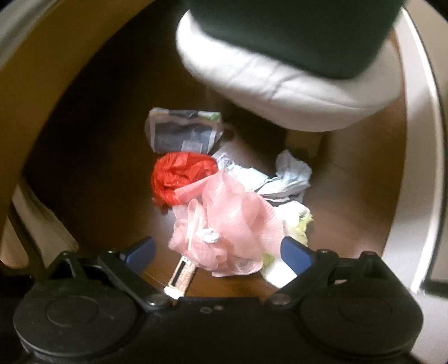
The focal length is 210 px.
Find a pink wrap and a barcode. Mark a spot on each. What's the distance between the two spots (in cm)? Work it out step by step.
Pink wrap: at (249, 229), depth: about 20.4 cm
Barcode: at (189, 146), depth: about 31.8 cm
Difference in the image plane: about 13.5 cm
Depth difference = 31.8 - 20.4 = 11.4 cm
Total distance = sqrt(difference in the image plane^2 + depth difference^2) = sqrt(13.5^2 + 11.4^2) = 17.7 cm
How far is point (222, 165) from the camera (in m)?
0.29
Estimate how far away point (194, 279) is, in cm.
28.5
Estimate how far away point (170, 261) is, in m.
0.30
